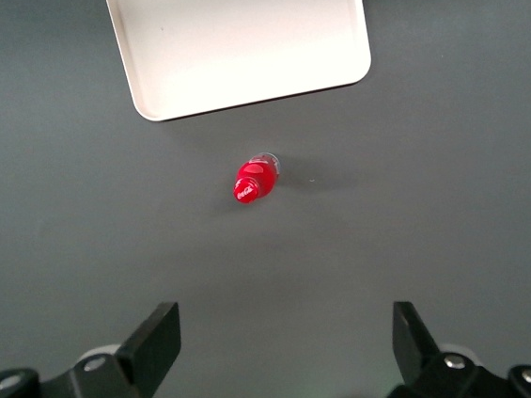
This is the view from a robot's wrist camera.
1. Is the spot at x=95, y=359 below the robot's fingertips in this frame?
yep
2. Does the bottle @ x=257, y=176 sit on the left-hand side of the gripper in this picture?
yep
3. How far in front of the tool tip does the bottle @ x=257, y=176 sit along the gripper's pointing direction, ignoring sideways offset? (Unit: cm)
31.1
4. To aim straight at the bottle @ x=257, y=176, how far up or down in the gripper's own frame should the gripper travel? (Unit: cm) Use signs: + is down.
-2.3
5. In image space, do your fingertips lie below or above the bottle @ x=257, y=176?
below
